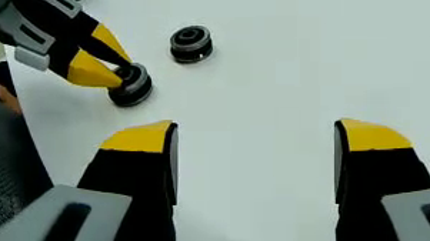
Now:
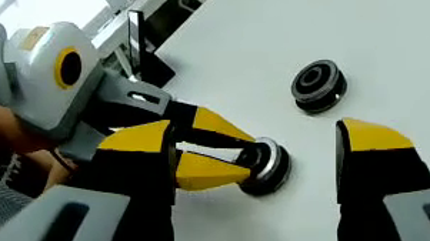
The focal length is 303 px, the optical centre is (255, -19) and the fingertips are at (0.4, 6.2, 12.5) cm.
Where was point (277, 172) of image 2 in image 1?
[139, 91]
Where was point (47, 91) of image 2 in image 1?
out of view
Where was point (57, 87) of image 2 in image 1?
out of view
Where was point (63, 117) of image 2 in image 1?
out of view
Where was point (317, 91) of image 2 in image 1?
[188, 46]
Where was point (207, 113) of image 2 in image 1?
[105, 30]
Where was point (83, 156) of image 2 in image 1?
[6, 28]
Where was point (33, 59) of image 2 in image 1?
out of view
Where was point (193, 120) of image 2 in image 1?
[93, 30]
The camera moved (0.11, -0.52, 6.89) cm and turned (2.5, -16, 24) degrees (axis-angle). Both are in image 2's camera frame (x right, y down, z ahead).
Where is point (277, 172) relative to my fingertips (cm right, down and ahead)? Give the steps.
Same point in image 1: (139, 91)
Lens distortion: too large to triangulate
Depth ≈ 16.7 cm
Right of the camera ≈ 1.4 cm
Down from the camera ≈ 12.3 cm
Offset = (right, down, depth) - fingertips = (1.4, 12.3, 16.7) - (0.4, 6.2, 12.5) = (1.0, 6.1, 4.2) cm
Would closing now pinch that exact spot? no
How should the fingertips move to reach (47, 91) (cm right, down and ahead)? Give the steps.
Same point in image 1: out of view, so can't triangulate
Depth ≈ 14.1 cm
Right of the camera ≈ -12.4 cm
Down from the camera ≈ 6.6 cm
Offset = (right, down, depth) - fingertips = (-12.4, 6.6, 14.1) - (0.4, 6.2, 12.5) = (-12.8, 0.4, 1.6) cm
Would closing now pinch that exact spot? no
